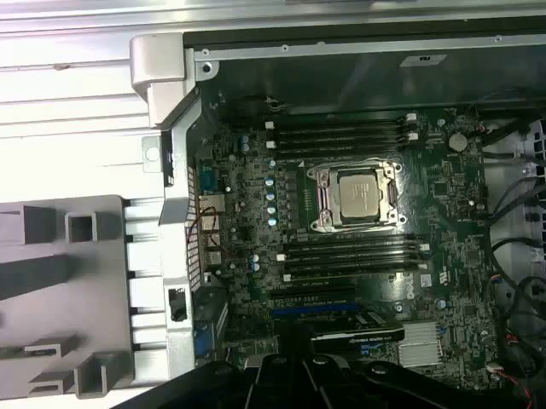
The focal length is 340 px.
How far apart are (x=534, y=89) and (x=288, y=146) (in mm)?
241

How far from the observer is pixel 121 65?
37.8cm

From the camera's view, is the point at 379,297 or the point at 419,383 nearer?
the point at 419,383

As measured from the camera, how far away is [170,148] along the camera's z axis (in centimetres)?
22.3

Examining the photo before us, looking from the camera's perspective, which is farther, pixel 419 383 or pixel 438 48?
pixel 438 48

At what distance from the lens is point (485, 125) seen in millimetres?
374

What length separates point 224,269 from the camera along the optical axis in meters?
0.353

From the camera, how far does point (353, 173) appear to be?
358 mm

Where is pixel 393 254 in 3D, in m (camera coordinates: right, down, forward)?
(0.129, 0.047, 0.356)

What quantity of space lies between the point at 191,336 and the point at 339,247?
198 mm

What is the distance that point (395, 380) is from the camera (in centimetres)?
10.7

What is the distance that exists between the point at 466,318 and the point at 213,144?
12.90 inches

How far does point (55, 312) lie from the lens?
1.178 ft

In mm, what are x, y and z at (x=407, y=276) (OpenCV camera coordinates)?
(145, 71, 359)

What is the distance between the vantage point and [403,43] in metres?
0.215

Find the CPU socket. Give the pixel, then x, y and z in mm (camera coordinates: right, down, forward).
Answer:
(357, 197), at (89, -13, 353)

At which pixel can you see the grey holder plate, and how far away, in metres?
[51, 281], 0.337 metres

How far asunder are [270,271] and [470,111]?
0.915 feet

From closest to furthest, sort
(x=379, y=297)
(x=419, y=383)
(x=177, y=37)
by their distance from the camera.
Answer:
(x=419, y=383), (x=177, y=37), (x=379, y=297)
